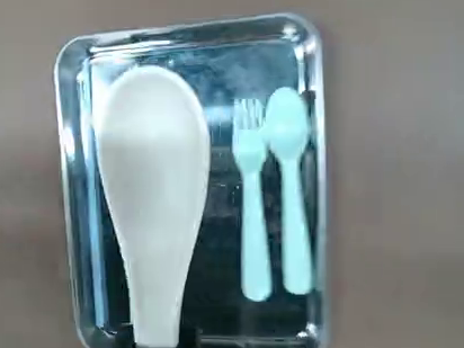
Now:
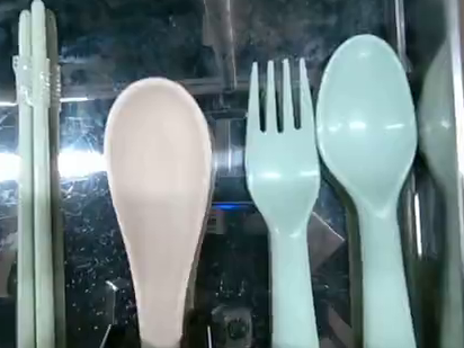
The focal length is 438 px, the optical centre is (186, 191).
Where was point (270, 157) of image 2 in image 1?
[243, 140]
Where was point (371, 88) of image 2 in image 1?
[287, 111]
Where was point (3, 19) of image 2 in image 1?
[118, 73]
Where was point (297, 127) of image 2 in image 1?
[256, 128]
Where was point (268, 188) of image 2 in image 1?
[242, 154]
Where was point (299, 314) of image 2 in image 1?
[255, 211]
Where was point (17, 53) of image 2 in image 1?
hidden
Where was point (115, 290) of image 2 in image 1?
hidden
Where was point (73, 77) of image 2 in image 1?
hidden
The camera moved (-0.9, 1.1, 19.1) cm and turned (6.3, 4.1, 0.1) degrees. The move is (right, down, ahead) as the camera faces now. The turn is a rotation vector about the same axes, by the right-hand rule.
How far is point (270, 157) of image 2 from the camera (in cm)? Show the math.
Same point in image 1: (243, 140)
Lens distortion: small
With the camera's turn undone = (243, 140) rotated by (-6.3, -4.1, -0.1) degrees = (211, 189)
Shift in x = 211 − 270 = -59 px
Pixels from centre = 211 − 186 = 25 px
Depth = (focal length × move right − pixels from centre × move ahead) ÷ shift = (438 × (-0.9) − 25 × 19.1) ÷ (-59) = (-394.2 − 477.5) ÷ (-59) = -871.7 ÷ (-59) = 14.8 cm
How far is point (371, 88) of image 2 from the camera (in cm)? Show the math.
Same point in image 1: (287, 111)
Lens distortion: small
With the camera's turn undone = (287, 111) rotated by (-6.3, -4.1, -0.1) degrees = (253, 161)
Shift in x = 253 − 371 = -118 px
Pixels from centre = 253 − 186 = 67 px
Depth = (focal length × move right − pixels from centre × move ahead) ÷ shift = (438 × (-0.9) − 67 × 19.1) ÷ (-118) = (-394.2 − 1279.7) ÷ (-118) = -1673.9 ÷ (-118) = 14.2 cm
